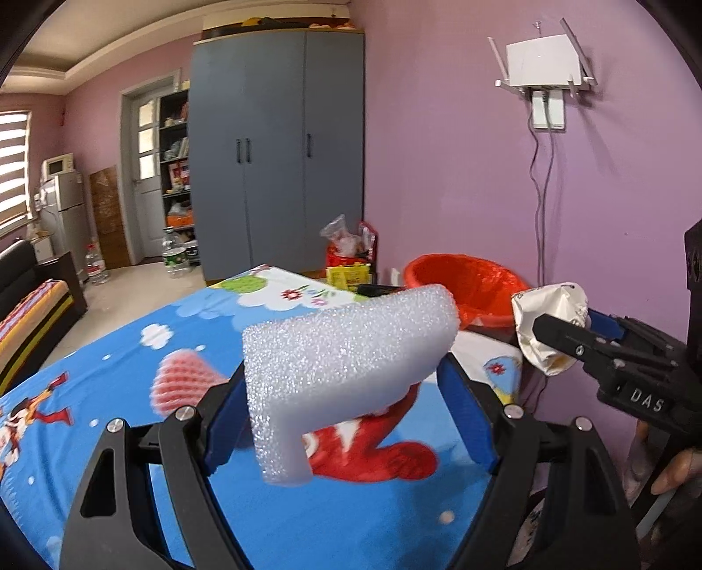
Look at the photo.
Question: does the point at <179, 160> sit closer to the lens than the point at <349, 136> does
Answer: no

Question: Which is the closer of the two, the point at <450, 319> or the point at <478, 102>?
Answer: the point at <450, 319>

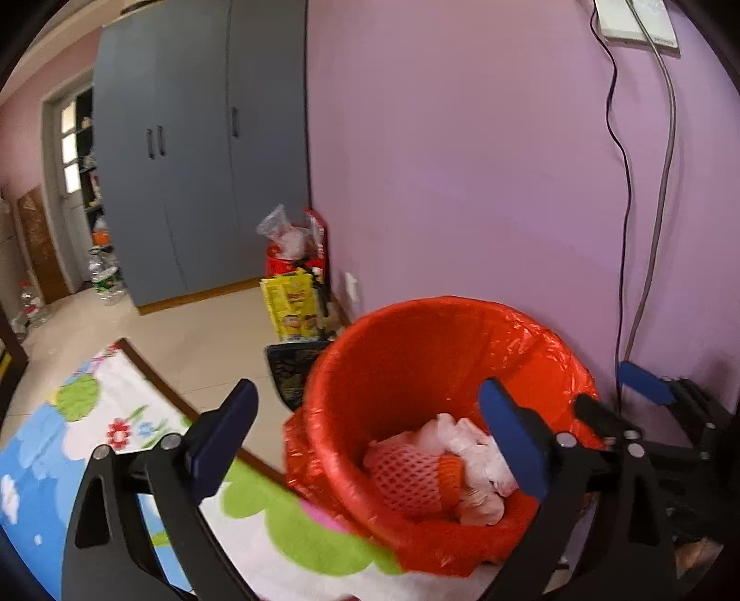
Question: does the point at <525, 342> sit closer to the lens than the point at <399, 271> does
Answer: yes

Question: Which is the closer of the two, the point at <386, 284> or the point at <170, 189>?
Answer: the point at <386, 284>

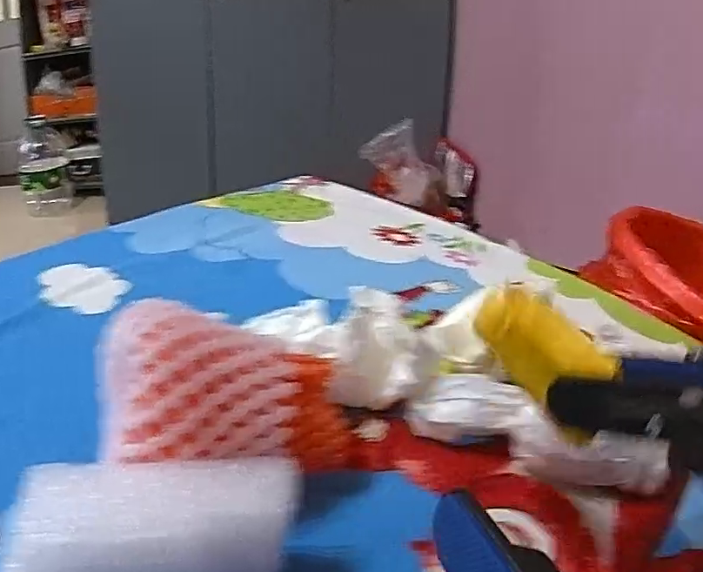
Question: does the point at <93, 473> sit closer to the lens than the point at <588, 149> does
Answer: yes

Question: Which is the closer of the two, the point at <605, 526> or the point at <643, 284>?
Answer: the point at <605, 526>

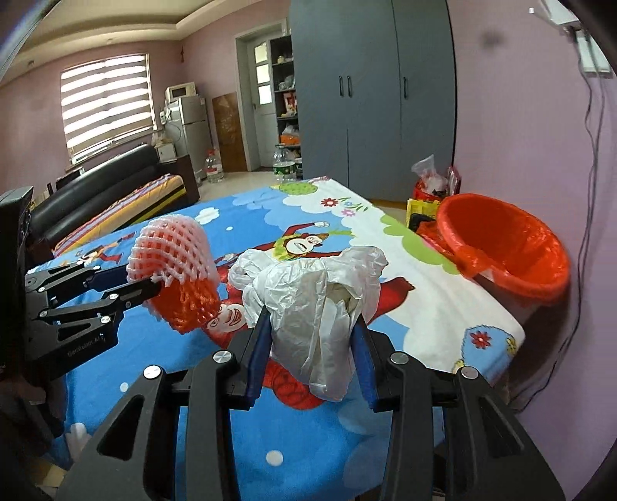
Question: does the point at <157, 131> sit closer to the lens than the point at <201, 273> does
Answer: no

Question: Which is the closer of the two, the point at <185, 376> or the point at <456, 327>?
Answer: the point at <185, 376>

